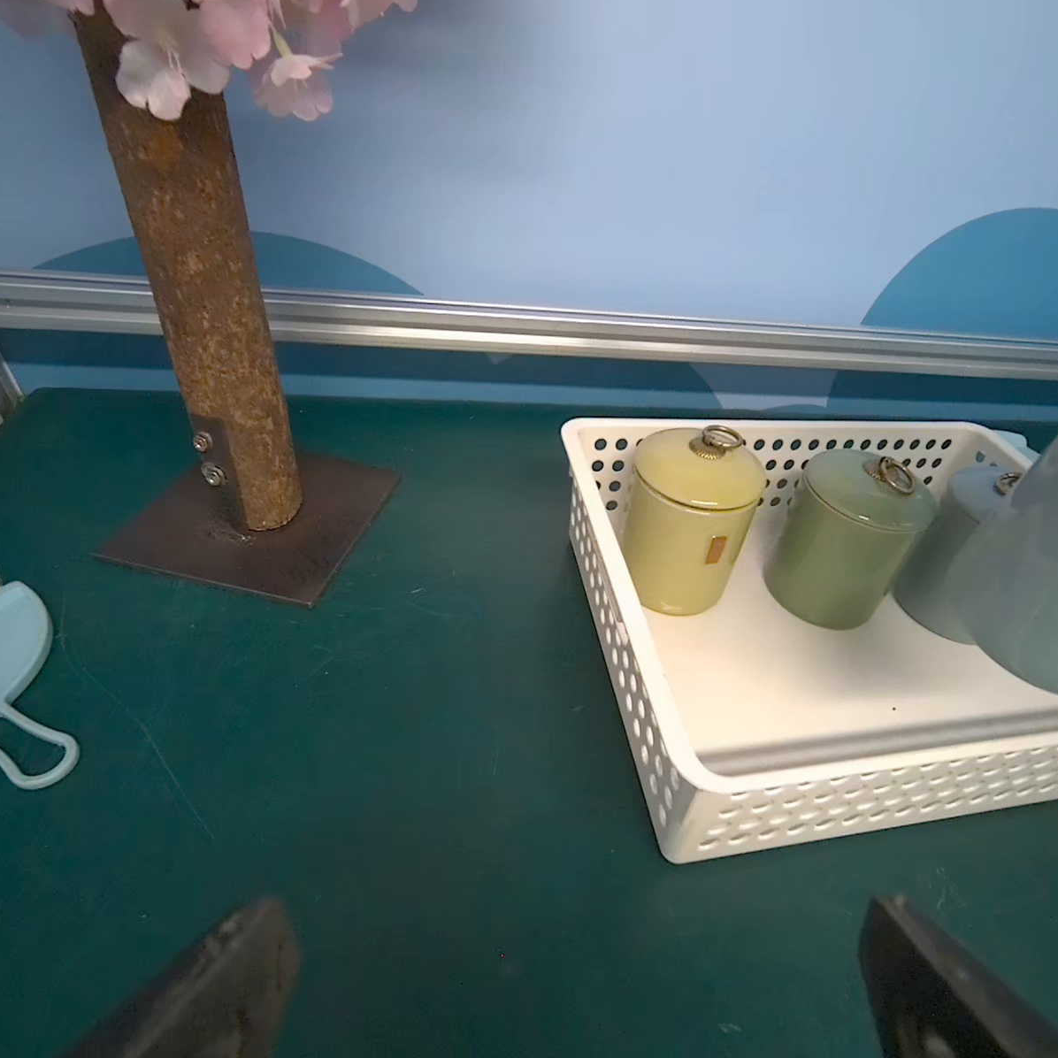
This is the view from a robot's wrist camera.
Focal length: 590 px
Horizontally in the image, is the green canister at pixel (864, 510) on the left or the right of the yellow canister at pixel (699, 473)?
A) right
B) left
A
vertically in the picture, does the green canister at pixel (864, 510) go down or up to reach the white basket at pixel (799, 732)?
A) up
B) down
B
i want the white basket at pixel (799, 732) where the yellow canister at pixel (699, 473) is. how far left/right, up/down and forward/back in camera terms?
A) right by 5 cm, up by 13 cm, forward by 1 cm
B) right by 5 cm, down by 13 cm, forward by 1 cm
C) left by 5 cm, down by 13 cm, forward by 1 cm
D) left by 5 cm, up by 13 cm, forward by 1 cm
D
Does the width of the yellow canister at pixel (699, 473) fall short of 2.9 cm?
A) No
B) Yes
A
